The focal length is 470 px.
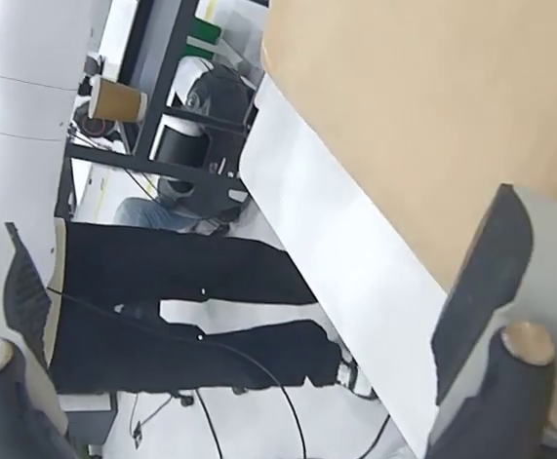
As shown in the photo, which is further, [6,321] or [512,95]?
[512,95]

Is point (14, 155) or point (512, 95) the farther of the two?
point (14, 155)

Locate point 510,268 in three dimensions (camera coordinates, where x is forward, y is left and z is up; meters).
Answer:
(0.086, -0.042, -0.008)

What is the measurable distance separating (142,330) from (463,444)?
0.892 m

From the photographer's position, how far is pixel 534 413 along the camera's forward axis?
2.82 inches

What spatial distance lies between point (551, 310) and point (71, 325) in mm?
846

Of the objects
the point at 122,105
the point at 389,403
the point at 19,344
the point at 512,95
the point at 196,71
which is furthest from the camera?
the point at 196,71

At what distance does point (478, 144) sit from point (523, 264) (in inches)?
2.46

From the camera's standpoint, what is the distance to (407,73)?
0.162 meters

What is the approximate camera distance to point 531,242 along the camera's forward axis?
0.085 metres

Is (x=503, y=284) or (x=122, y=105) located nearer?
(x=503, y=284)

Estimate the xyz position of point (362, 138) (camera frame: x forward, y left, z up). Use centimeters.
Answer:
(18.9, -3.4, 3.5)

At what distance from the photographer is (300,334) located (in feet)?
3.747

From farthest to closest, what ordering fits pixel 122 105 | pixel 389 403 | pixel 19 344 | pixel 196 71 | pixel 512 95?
pixel 196 71 > pixel 122 105 > pixel 389 403 > pixel 512 95 > pixel 19 344

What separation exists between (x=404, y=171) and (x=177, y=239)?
0.868 meters

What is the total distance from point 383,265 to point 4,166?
33.0 cm

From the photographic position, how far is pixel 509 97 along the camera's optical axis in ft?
0.411

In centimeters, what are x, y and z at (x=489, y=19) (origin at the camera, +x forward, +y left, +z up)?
(12.9, -6.1, 6.0)

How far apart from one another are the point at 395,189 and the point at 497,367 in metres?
0.103

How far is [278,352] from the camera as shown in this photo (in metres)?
1.079

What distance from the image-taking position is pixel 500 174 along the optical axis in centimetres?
13.0

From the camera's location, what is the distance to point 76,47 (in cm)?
37.4

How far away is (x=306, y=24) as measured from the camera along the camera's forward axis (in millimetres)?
226
